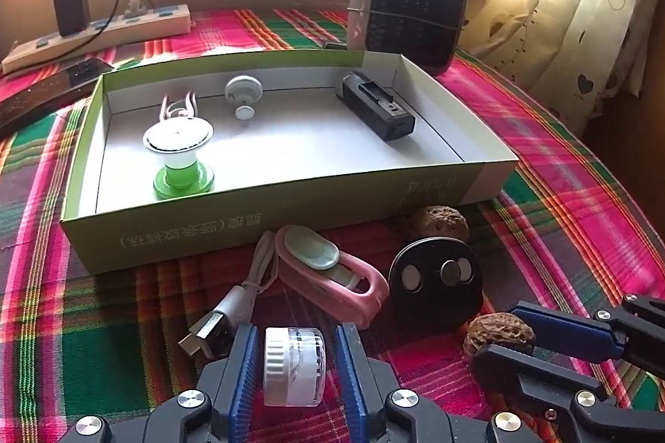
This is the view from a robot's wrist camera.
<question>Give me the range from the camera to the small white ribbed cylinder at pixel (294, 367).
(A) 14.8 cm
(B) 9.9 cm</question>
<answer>(B)</answer>
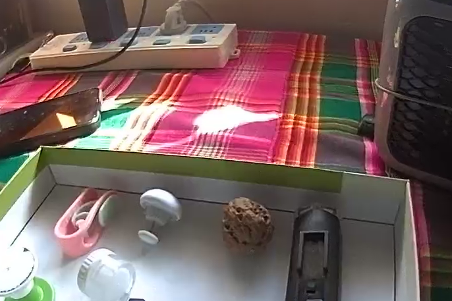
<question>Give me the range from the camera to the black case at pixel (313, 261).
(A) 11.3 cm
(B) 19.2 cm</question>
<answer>(B)</answer>
